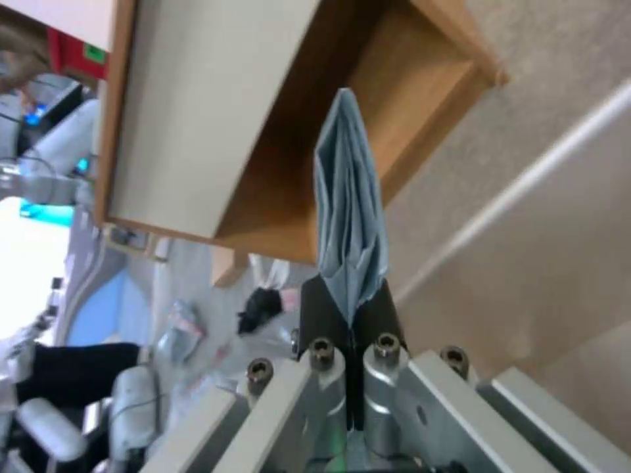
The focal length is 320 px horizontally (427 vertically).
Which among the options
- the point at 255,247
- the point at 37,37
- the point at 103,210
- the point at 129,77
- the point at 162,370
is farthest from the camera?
the point at 162,370

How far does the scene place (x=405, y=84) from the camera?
0.487 metres

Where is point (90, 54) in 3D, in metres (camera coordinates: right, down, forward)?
(-0.552, -0.336, 0.770)

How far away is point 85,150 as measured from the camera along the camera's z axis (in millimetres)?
1319

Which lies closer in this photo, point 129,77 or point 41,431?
point 129,77

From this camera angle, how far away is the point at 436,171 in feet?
1.640

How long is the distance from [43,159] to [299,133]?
1218mm

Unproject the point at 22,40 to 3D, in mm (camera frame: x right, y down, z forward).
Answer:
(-838, -422, 903)

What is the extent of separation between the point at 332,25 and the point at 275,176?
10.44 inches

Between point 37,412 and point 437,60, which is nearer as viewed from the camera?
point 437,60

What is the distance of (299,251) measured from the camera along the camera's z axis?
640mm

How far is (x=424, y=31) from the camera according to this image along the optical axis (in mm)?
469

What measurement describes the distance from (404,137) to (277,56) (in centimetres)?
21.9

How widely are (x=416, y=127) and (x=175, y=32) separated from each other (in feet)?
1.073

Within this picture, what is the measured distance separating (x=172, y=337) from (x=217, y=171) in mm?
1058

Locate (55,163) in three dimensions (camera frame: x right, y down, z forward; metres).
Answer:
(-1.075, -0.228, 1.298)

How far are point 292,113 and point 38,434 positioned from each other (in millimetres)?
1798

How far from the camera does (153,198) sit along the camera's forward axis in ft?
1.448

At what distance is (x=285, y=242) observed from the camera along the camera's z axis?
629mm

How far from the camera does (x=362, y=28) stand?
1.931 ft

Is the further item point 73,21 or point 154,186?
point 73,21

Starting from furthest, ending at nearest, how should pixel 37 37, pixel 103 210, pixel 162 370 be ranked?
pixel 162 370 > pixel 37 37 > pixel 103 210

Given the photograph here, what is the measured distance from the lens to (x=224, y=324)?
1.074 metres
